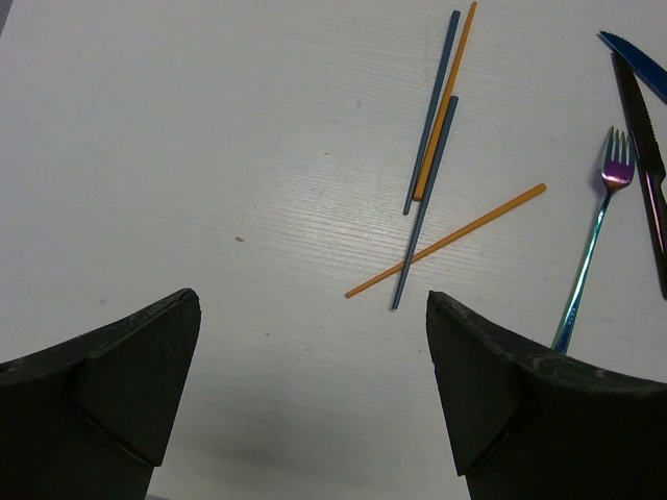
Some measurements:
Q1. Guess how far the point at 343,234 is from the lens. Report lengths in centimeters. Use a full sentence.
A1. The z-distance from the camera to the point at 343,234 is 33.4 cm.

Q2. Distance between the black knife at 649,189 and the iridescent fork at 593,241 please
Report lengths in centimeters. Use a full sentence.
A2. The black knife at 649,189 and the iridescent fork at 593,241 are 6.6 cm apart.

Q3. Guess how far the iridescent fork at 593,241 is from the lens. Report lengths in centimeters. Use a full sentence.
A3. The iridescent fork at 593,241 has a depth from the camera of 33.2 cm.

